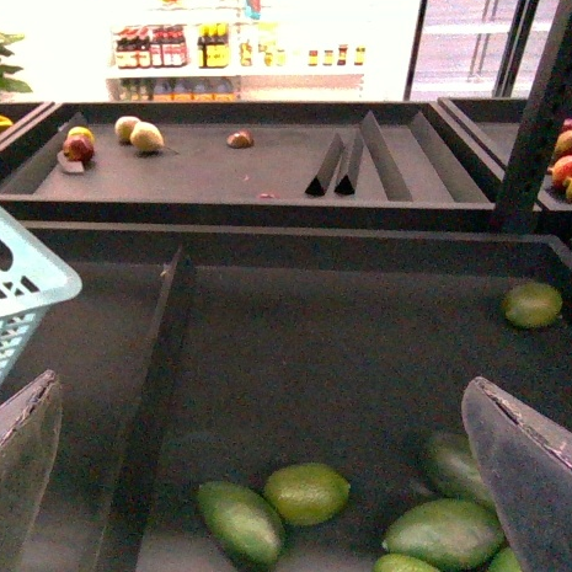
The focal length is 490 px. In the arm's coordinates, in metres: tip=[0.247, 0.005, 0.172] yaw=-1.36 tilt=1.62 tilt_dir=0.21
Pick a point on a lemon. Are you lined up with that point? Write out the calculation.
Lemon: pixel (308, 492)
Spot straight below the gripper: below the image
Error right in the image ≈ 0.063 m
Error up in the image ≈ 0.248 m
Image right, in the arm's axes = (cos(yaw), sin(yaw)) = (cos(-1.36), sin(-1.36)) = (0.209, -0.978)
Image up, in the arm's axes = (-sin(yaw), cos(yaw)) = (0.978, 0.209)
Move = error right × image right + error up × image up = 0.063 × (0.209, -0.978) + 0.248 × (0.978, 0.209) = (0.256, -0.010) m
New position = tip + move = (0.247, 0.005) + (0.256, -0.010) = (0.503, -0.005) m
Length of the move = √(0.256² + (-0.010)²) = 0.256 m
Lined up (within 0.02 m)? 0.256 ≥ 0.02, so no
